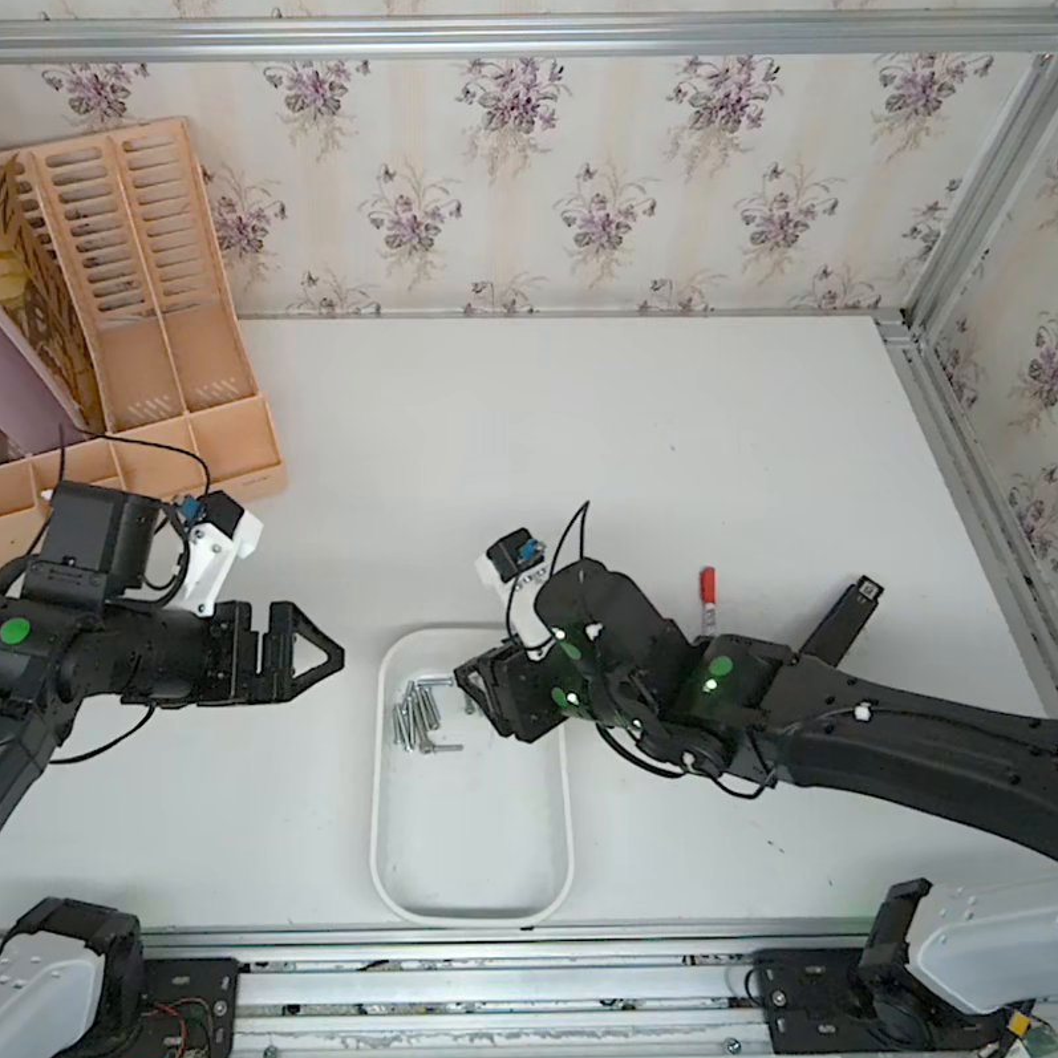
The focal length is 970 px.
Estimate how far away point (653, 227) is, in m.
1.18
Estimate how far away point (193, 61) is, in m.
1.02
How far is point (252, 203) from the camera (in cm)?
115.5
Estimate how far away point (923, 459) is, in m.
1.10
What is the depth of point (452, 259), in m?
1.21
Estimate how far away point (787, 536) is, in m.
1.01
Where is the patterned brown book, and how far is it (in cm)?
(25, 279), 99.4 cm
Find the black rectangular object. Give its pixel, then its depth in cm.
(844, 619), 97.5 cm
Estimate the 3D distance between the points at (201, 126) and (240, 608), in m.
0.64
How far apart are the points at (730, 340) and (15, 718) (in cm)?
98.5
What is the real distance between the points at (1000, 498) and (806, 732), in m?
0.73
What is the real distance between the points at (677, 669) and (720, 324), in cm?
70.6
